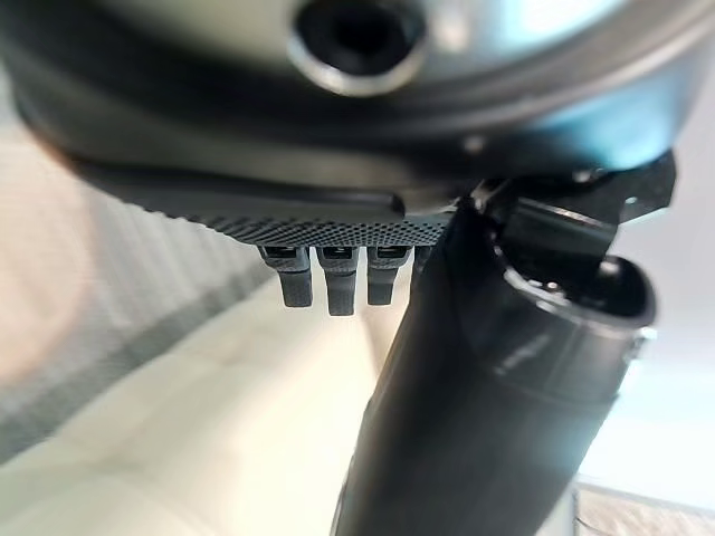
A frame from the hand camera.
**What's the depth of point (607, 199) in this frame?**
5.8 cm

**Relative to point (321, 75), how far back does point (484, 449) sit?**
2.1 cm

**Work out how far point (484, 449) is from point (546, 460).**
1.1 cm

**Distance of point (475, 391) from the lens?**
6.1 cm

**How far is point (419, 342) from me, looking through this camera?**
6.9 cm

